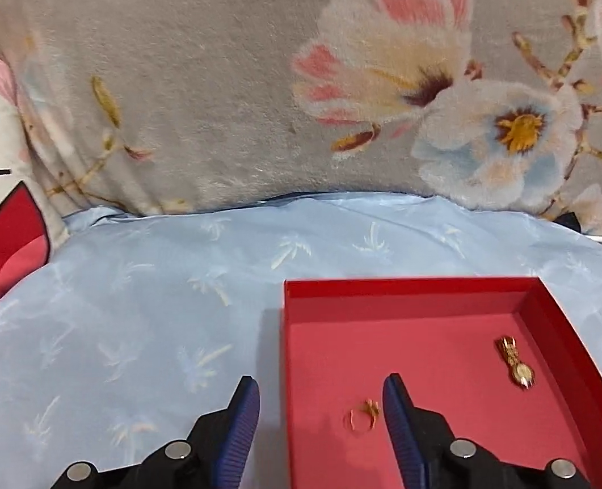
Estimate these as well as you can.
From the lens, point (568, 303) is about 0.301m away.
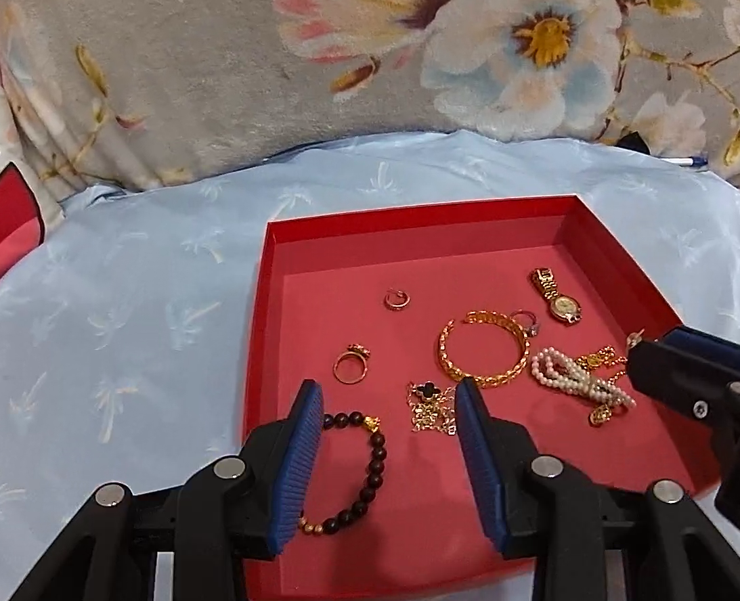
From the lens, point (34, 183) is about 0.361m away.
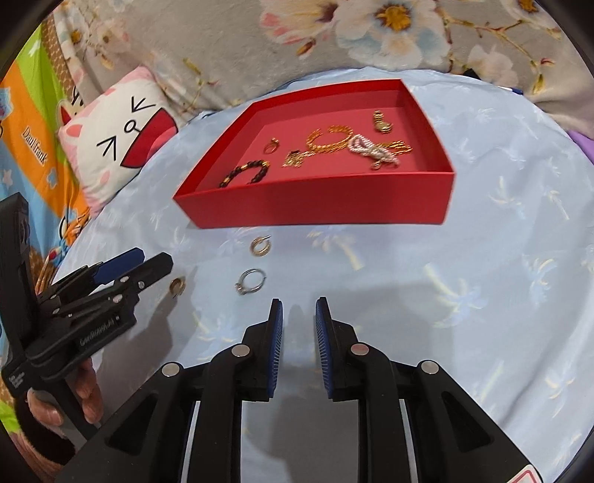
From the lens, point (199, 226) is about 0.230m away.
